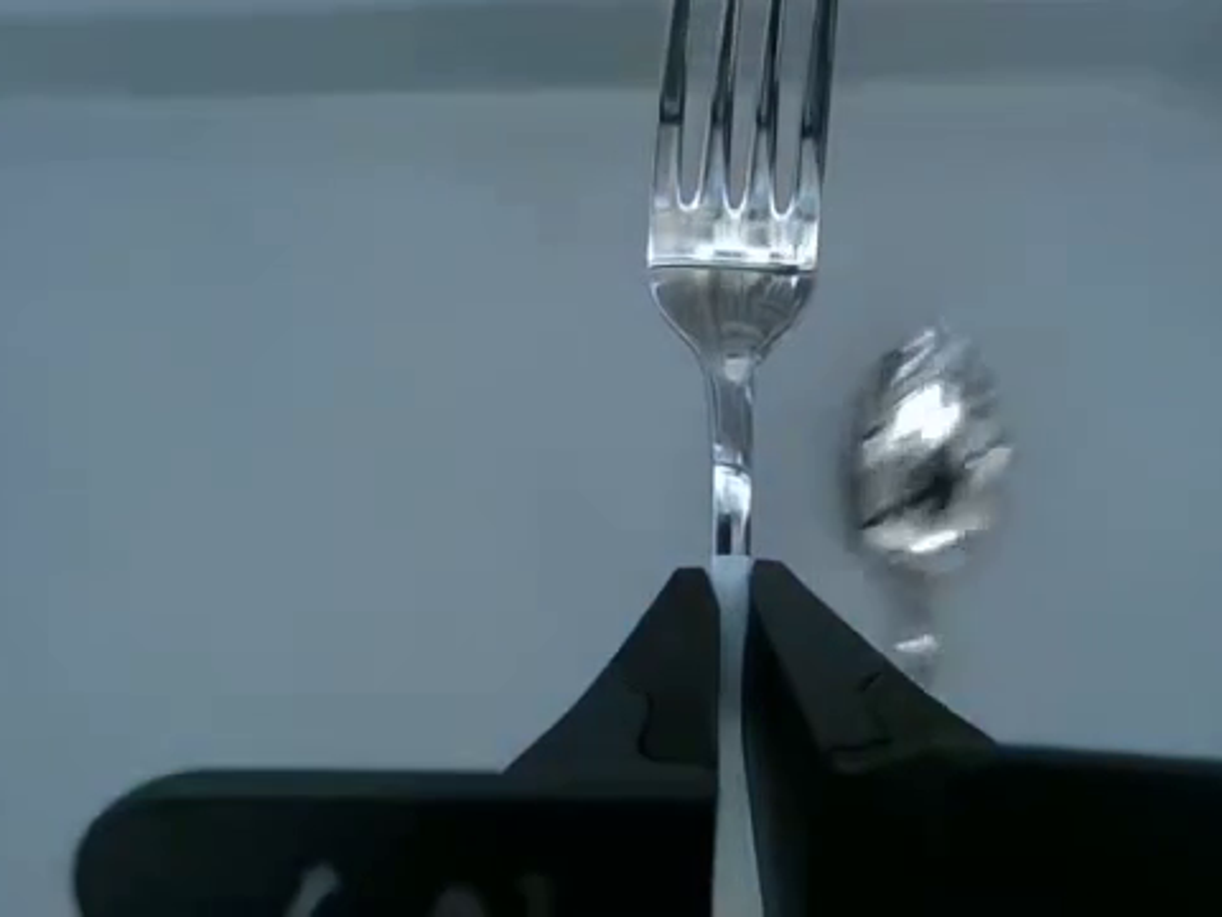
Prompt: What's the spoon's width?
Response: 3.4 cm or so.

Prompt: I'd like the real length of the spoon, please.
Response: around 5.7 cm

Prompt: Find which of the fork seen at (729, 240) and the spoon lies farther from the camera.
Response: The spoon sits farther back.

